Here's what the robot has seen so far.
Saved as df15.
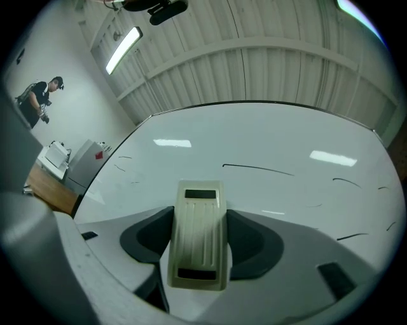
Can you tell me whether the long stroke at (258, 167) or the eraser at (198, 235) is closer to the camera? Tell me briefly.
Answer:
Going with the eraser.
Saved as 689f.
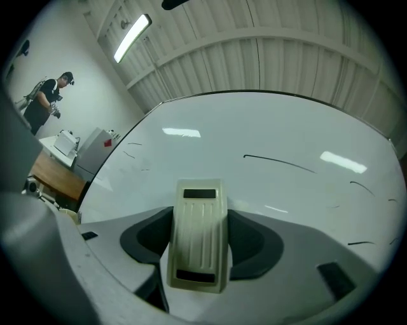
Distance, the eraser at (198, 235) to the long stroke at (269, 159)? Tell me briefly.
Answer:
approx 0.132 m
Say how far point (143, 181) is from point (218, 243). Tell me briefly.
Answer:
0.174 m
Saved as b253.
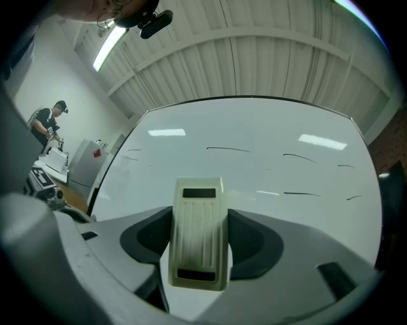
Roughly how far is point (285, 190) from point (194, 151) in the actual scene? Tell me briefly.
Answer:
0.234 m
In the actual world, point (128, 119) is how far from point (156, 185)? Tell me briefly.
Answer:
My estimate is 3.145 m.
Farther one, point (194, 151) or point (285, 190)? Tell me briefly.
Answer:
It would be point (194, 151).
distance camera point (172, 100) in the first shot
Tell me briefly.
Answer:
Somewhere near 1.571 m.
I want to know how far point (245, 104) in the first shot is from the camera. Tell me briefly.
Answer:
Its depth is about 0.274 m.
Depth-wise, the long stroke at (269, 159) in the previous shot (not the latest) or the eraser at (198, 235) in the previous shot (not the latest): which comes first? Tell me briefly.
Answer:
The eraser is closest.
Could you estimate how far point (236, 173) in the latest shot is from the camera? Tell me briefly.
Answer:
Depth: 0.201 m.
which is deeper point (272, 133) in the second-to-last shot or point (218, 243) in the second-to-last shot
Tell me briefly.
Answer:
I think point (272, 133) in the second-to-last shot.
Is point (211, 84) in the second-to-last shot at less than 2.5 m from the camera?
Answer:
yes
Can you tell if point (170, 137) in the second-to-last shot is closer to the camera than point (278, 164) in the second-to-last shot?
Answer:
no
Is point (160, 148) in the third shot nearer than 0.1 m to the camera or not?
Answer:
no
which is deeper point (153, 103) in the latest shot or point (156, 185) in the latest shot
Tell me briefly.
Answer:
Point (153, 103) in the latest shot, it's more distant.
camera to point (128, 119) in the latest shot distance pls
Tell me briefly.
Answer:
The camera is 2.229 m from point (128, 119) in the latest shot.
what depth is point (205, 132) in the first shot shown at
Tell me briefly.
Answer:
It's roughly 0.230 m from the lens.
